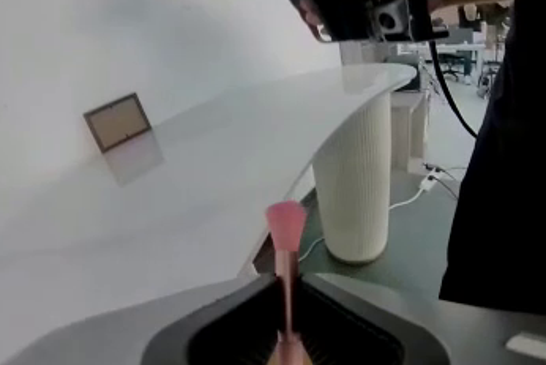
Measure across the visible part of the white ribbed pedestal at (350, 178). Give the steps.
Physical span ≈ 23.3 cm
Opposite edges: (316, 178), (388, 178)
Span in pixels = 388 − 316 = 72 px
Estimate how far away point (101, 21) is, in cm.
49.1
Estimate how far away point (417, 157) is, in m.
1.65
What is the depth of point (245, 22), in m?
0.85
